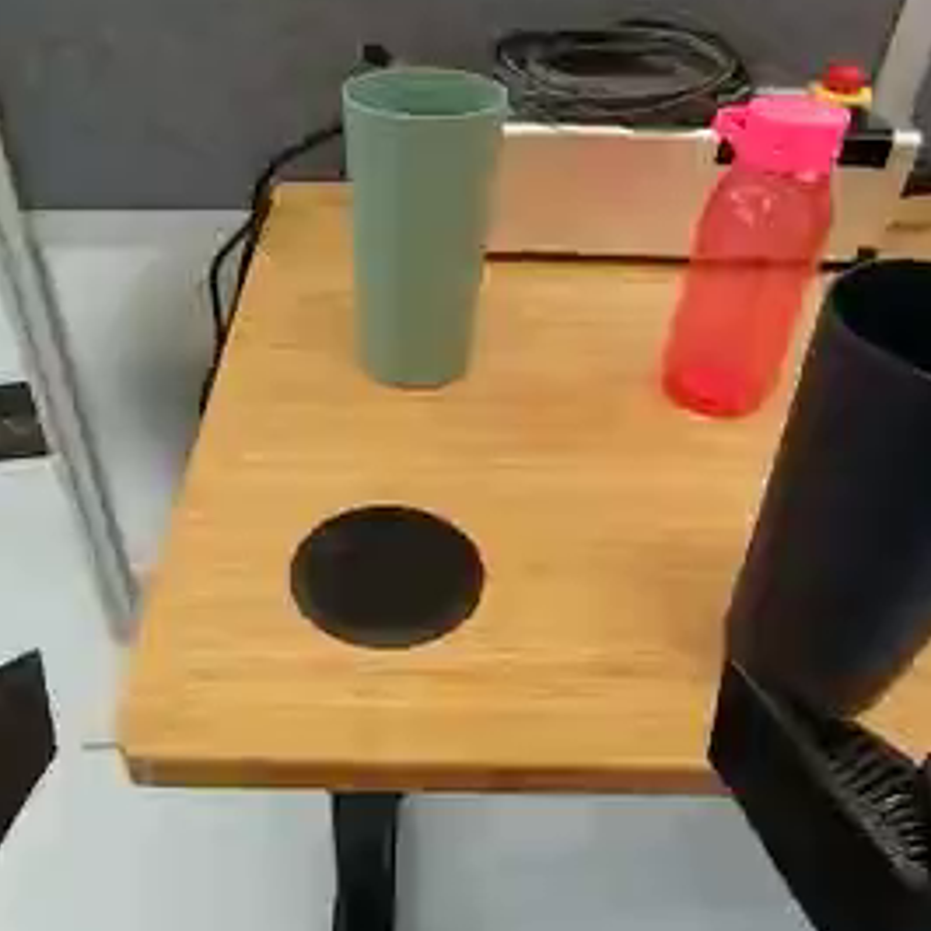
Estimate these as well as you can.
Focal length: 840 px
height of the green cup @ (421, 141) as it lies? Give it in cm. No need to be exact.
Approx. 16 cm.
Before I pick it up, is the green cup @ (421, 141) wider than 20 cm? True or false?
False.
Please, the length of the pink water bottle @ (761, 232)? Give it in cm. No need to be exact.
Approx. 17 cm.
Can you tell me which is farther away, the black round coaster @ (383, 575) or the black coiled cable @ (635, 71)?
The black coiled cable.
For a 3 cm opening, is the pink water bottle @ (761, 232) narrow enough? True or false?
False.
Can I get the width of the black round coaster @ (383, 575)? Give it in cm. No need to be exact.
Approx. 9 cm.
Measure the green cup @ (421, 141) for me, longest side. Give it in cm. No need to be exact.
Approx. 18 cm.
